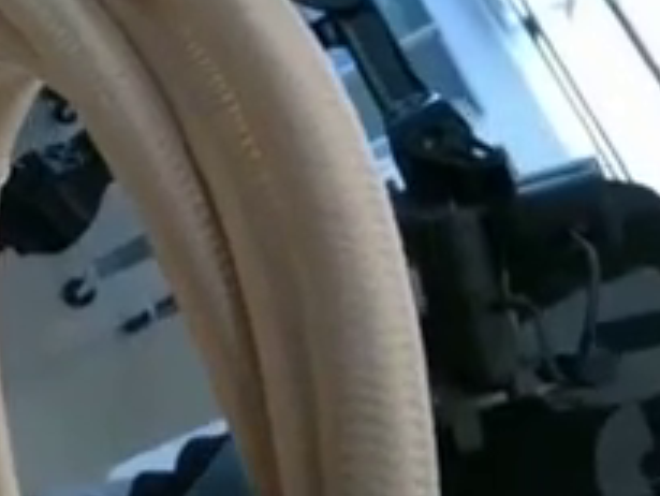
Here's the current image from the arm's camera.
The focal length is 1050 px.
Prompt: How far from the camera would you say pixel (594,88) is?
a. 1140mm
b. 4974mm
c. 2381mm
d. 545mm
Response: b

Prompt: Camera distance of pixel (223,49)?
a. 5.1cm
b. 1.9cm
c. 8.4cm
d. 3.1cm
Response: c

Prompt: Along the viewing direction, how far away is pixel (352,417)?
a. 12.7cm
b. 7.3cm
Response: b

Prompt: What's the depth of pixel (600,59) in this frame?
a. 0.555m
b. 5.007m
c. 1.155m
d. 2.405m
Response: b

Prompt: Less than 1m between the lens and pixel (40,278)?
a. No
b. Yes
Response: a

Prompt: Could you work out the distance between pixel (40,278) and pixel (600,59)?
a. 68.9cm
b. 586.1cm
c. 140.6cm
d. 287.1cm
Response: d

